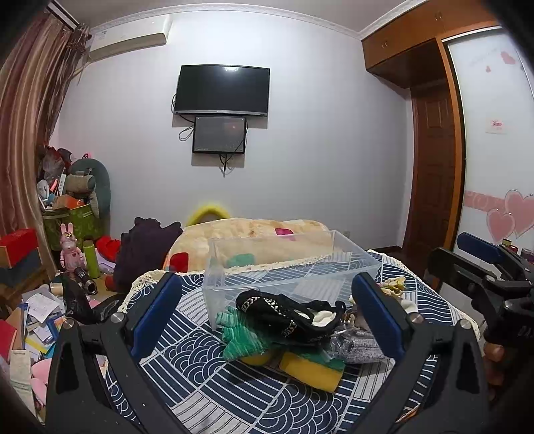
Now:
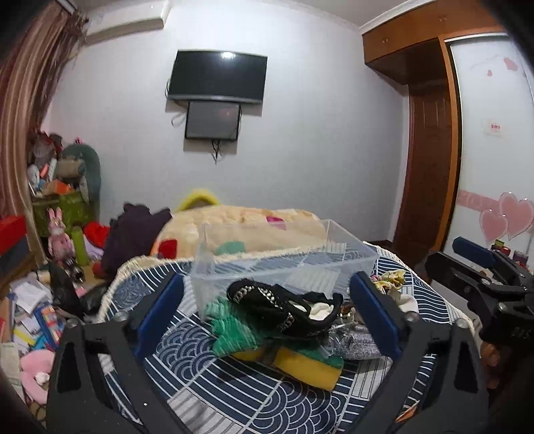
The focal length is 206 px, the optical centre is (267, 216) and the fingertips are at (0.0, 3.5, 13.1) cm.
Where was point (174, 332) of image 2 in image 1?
[186, 340]
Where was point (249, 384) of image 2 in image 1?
[256, 387]
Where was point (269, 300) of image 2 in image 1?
[273, 309]
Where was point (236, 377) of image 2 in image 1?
[244, 380]
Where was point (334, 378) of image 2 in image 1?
[335, 381]
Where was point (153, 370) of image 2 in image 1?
[167, 374]
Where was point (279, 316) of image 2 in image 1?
[283, 323]
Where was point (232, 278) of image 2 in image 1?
[242, 289]
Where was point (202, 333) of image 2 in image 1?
[213, 340]
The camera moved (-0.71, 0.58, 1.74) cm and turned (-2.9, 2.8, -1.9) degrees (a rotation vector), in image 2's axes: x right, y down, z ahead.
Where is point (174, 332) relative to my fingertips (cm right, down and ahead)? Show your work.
Match in image 1: (186, 340)
Lens distortion: too large to triangulate
Estimated depth ≈ 20.7 cm
Right of the camera ≈ -11.6 cm
Down from the camera ≈ 14.5 cm
Offset = (right, down, depth) - fingertips = (-11.6, 14.5, 20.7) - (0.0, 3.5, 13.1) = (-11.6, 11.0, 7.6) cm
Is that point where the fingertips would close? no
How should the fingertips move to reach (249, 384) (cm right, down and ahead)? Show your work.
Match in image 1: (256, 387)
Lens distortion: too large to triangulate
Estimated depth ≈ 15.3 cm
Right of the camera ≈ -1.8 cm
Down from the camera ≈ 16.7 cm
Offset = (right, down, depth) - fingertips = (-1.8, 16.7, 15.3) - (0.0, 3.5, 13.1) = (-1.8, 13.2, 2.2) cm
Is that point where the fingertips would close? no
